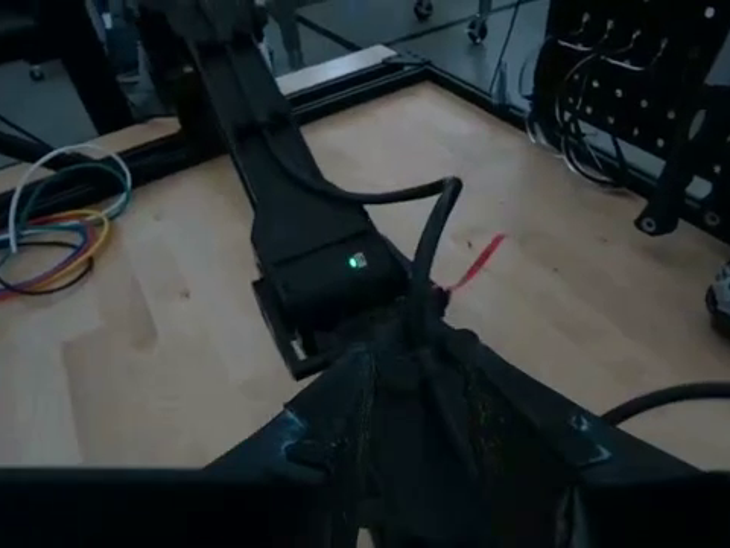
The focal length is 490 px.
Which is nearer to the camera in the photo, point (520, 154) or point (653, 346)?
point (653, 346)

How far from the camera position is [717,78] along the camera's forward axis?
36.0 cm

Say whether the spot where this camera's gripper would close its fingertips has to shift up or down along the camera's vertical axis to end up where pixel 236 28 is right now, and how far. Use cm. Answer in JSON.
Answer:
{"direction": "up", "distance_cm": 17.2}

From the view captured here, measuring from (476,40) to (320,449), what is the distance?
3.35m

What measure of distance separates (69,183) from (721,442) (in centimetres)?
74.2

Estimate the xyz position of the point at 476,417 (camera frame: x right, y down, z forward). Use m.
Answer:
(0.021, 0.027, 0.093)

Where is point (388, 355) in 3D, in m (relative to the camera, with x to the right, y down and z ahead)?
(0.009, 0.032, 0.192)

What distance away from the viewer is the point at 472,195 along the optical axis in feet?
1.93

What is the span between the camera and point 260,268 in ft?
0.86

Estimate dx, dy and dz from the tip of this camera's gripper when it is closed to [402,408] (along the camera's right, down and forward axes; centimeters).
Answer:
(0.2, 3.2, 7.7)

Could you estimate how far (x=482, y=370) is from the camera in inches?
3.60

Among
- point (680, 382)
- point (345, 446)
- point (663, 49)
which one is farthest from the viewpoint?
point (663, 49)

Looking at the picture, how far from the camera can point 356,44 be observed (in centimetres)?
310.6

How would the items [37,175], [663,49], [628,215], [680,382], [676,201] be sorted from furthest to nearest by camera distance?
[37,175], [628,215], [663,49], [676,201], [680,382]

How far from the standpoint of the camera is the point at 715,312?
1.255ft

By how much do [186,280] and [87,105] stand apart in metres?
0.67

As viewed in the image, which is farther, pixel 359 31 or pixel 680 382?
pixel 359 31

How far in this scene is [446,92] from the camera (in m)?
0.79

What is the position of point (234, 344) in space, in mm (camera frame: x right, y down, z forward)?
(-120, 66, 461)

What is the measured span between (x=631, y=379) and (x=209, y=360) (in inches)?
14.25

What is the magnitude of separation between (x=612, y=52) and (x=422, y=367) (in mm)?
495

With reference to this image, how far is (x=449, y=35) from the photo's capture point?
10.179ft

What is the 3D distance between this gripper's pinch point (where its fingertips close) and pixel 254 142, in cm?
22.0

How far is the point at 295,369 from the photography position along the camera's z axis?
0.24m

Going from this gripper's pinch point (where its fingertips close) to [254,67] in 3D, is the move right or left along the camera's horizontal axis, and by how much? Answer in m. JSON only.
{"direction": "left", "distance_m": 0.080}

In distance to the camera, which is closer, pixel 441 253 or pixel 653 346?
pixel 653 346

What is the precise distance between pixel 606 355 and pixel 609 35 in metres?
0.35
